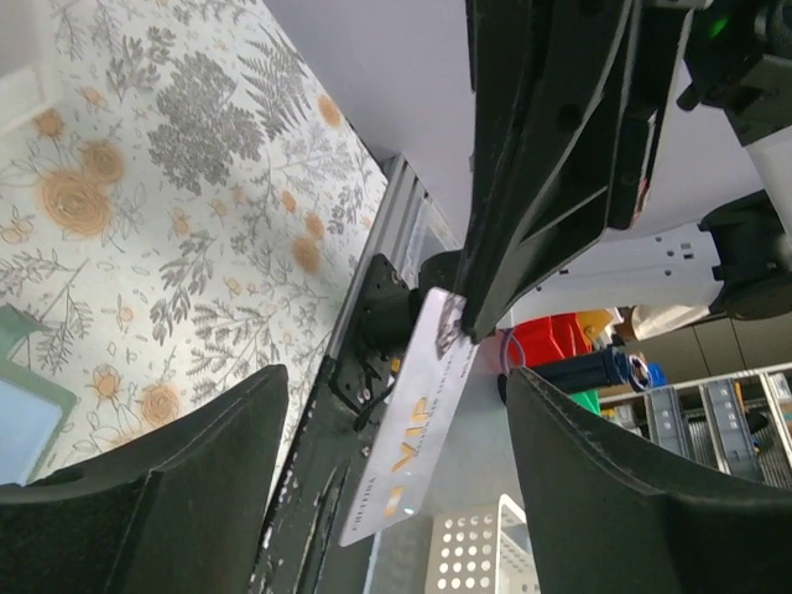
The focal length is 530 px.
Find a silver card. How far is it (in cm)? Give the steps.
Position in the image: (416, 432)
Opposite edges: (378, 530), (460, 298)
Size in the image = √((460 − 378)² + (530 − 298)²) = 246 px
Real size ≈ 8.5 cm
Distance from the camera = focal length × real size ÷ size in the image = 530 × 8.5 ÷ 246 = 18.3 cm
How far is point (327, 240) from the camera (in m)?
0.564
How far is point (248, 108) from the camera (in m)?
0.514
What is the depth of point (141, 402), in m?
0.339
